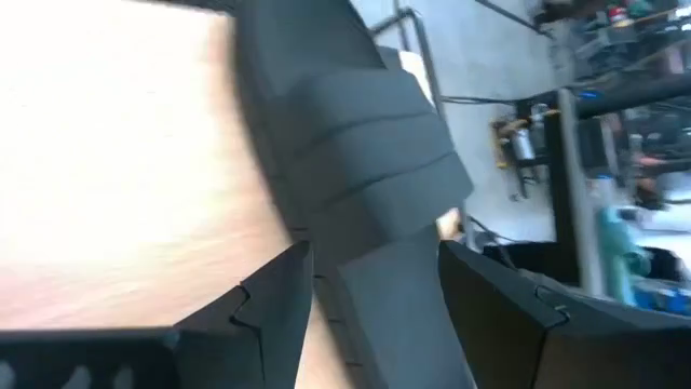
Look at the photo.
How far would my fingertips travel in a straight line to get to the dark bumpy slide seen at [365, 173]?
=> The straight-line distance between the gripper tips and the dark bumpy slide seen at [365, 173] is 0.038 meters.
